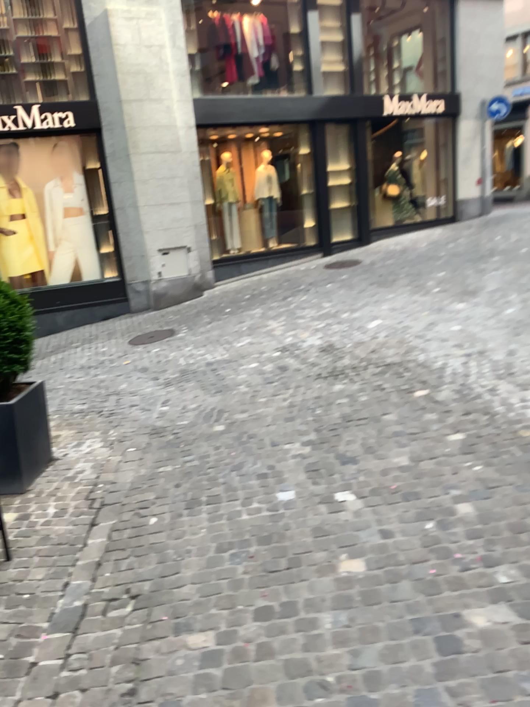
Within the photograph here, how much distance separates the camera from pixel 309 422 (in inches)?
163

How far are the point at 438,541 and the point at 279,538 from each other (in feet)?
2.40

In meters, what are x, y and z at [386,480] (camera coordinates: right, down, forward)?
(0.66, 0.72, 3.12)

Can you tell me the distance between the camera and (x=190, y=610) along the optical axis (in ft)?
7.79

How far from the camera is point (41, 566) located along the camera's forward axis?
286 cm

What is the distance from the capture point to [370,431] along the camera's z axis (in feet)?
12.5

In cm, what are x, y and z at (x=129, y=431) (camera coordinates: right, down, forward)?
(-107, 68, 465)

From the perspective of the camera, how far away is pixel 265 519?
297 cm

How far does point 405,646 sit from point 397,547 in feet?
1.90

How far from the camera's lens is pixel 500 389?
13.4ft

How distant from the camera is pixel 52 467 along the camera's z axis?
4.04 meters

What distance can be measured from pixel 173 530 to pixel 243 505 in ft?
1.27

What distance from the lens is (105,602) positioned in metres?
2.53

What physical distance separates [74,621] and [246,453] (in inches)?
63.7

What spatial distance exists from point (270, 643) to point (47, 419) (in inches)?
131

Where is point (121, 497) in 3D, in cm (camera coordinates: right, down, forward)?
(-86, 91, 352)

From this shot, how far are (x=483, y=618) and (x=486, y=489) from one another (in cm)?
91

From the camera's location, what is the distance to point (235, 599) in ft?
7.82
